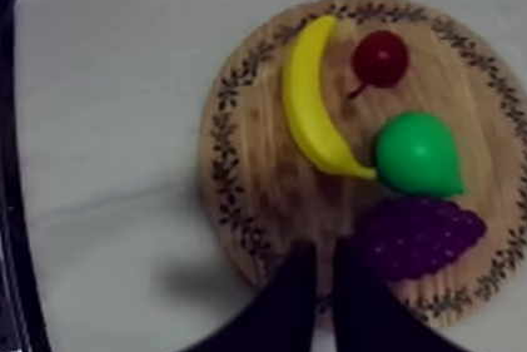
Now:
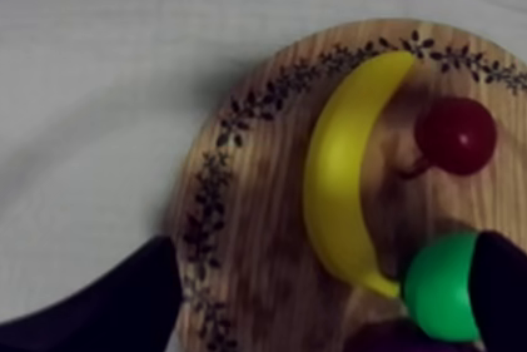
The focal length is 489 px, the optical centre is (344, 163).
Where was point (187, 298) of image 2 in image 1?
[225, 220]
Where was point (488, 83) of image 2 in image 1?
[394, 22]
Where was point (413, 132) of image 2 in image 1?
[351, 67]
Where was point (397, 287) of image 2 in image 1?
[374, 171]
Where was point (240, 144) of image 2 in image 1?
[235, 104]
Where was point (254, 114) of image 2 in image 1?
[239, 83]
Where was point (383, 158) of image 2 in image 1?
[337, 91]
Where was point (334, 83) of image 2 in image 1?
[287, 50]
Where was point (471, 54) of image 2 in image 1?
[375, 6]
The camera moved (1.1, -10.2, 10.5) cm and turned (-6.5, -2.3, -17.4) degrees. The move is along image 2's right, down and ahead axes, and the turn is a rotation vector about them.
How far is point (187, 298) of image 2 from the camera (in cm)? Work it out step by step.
Match in image 1: (225, 220)
Lens distortion: too large to triangulate
Depth by eye ≈ 26.4 cm
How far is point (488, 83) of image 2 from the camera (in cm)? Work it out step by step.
Match in image 1: (394, 22)
Lens distortion: too large to triangulate
Depth by eye ≈ 31.4 cm
